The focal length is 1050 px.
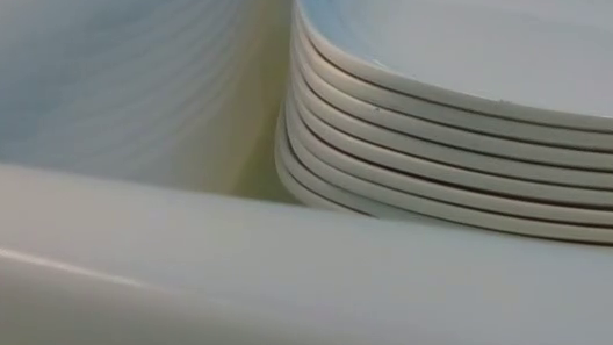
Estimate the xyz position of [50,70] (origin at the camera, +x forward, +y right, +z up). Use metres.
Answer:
(0.258, -0.060, 0.024)

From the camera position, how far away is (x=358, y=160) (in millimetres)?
344

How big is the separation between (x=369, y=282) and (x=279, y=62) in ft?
0.97

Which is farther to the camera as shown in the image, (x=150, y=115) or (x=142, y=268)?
(x=150, y=115)

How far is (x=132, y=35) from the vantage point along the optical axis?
0.30m

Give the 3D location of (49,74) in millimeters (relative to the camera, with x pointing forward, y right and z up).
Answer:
(257, -60, 22)

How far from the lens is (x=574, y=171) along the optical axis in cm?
32.5

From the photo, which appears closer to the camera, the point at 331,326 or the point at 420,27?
the point at 331,326

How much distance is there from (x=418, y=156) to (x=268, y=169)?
0.08m

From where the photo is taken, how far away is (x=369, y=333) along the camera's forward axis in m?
0.12

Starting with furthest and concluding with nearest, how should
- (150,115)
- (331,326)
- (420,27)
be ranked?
(420,27) → (150,115) → (331,326)

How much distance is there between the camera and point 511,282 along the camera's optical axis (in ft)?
0.43

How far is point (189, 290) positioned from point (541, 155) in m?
0.21

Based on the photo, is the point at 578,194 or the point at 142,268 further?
the point at 578,194

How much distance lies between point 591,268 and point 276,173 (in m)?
0.27

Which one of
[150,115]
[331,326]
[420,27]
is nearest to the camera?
[331,326]

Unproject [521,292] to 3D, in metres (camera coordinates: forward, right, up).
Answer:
(0.128, 0.027, -0.015)

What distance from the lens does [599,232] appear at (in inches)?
13.07

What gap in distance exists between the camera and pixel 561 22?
0.41 metres

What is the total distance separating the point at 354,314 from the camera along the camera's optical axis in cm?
12.5

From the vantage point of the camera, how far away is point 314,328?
125 millimetres

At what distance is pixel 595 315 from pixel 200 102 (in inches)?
9.33
